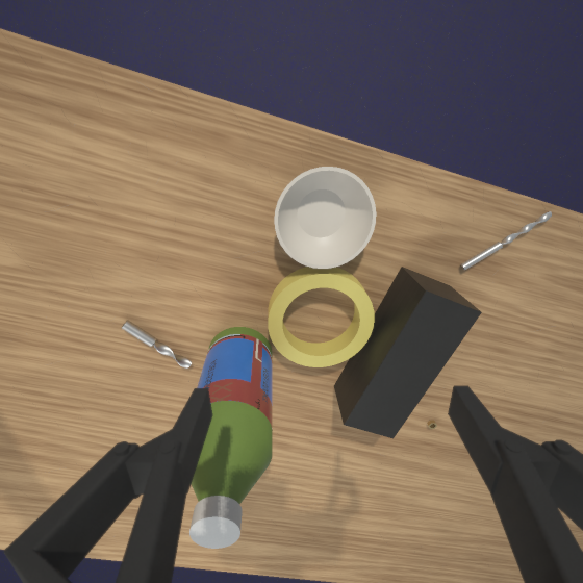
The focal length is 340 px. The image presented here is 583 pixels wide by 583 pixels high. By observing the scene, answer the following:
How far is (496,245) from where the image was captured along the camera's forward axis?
0.332 metres

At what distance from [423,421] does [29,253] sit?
463 mm

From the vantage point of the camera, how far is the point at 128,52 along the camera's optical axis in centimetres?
100.5

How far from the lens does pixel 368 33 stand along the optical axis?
1.017m

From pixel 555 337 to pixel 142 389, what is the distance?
18.41 inches

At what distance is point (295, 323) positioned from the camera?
1.186 ft

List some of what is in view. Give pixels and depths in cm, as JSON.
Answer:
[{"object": "bowl", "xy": [325, 218], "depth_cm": 31.3}, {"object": "block", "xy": [403, 352], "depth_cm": 31.1}, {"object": "bottle", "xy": [232, 433], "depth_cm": 23.7}]

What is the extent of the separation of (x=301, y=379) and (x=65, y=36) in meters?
1.209

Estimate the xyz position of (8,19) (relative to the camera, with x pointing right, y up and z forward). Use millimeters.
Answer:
(-787, 758, 959)

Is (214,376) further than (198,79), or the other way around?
(198,79)

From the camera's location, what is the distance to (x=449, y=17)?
101.1 cm

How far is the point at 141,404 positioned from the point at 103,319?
113mm

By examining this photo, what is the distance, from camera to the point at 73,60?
0.849 feet

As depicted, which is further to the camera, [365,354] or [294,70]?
[294,70]

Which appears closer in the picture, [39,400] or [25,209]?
[25,209]

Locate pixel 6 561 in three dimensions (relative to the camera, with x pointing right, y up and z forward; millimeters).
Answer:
(-1602, -1520, 1939)

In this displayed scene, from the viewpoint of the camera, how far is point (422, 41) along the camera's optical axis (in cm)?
103.1

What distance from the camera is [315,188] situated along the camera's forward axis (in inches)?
11.88
